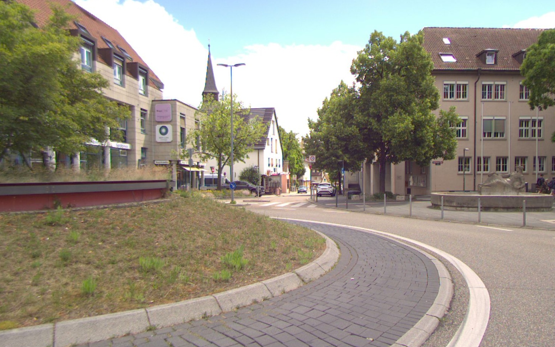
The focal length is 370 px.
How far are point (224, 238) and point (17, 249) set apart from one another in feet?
8.85

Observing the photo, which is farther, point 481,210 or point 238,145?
point 238,145

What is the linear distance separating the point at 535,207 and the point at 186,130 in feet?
88.1

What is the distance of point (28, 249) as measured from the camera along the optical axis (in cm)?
466

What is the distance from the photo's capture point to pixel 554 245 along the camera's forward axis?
8.73 metres

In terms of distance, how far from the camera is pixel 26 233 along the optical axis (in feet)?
16.6

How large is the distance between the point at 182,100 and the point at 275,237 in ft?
109

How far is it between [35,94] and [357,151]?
22.8 metres

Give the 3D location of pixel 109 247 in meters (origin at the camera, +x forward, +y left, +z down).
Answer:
(5.01, 2.17, 0.93)

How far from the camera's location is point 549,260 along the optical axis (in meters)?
7.09

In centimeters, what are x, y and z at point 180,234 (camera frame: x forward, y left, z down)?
(593, 150, 92)

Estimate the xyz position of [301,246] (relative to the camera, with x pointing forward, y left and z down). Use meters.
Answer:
(6.92, -0.45, 1.32)

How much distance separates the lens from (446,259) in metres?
7.04

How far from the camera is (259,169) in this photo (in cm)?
5162

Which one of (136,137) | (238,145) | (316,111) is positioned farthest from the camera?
(316,111)

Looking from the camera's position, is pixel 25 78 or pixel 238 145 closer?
pixel 25 78

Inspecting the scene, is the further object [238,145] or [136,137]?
[238,145]

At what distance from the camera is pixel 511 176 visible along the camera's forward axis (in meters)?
21.1

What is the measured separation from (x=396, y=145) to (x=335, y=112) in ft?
16.7

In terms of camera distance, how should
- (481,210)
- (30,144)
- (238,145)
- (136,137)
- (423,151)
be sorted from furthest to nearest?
1. (238,145)
2. (136,137)
3. (423,151)
4. (481,210)
5. (30,144)

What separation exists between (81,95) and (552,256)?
11.0 metres

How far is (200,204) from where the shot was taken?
8.25m

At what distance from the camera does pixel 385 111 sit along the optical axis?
25810 mm
